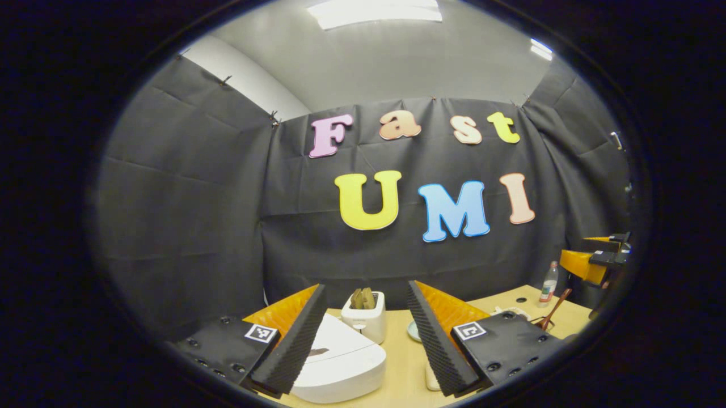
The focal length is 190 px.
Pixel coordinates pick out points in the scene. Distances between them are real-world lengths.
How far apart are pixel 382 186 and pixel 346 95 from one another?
7.646ft

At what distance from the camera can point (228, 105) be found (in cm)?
75.6

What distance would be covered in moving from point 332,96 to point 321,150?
2052mm

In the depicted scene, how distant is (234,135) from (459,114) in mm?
1428

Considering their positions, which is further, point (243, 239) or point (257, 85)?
point (257, 85)

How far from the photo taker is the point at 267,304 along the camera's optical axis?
91.9 centimetres

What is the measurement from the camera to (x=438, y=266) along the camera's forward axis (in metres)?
0.743

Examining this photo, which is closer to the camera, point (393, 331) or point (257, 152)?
point (393, 331)

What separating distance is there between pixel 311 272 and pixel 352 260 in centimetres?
25.5

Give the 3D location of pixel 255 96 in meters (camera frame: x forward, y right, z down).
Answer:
(1.515, -1.309, -1.486)

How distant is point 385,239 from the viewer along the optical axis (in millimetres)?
851

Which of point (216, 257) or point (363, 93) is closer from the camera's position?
point (216, 257)

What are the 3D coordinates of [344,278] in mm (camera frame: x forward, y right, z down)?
(857, -99, 430)

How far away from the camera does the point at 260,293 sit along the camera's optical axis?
0.871 metres

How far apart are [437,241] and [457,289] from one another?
11.59 inches

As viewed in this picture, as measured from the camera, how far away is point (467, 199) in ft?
2.495

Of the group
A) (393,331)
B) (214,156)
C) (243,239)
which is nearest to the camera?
(393,331)

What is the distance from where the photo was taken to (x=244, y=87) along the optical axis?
131.0 cm

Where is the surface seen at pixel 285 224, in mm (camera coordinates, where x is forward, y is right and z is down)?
(998, -468, 130)

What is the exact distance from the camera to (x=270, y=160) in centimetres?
117.4

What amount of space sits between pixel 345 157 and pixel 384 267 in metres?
0.712

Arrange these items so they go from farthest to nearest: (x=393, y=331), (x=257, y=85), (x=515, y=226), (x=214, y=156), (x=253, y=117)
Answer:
(x=257, y=85) → (x=253, y=117) → (x=214, y=156) → (x=515, y=226) → (x=393, y=331)

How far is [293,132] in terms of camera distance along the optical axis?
119.7 cm
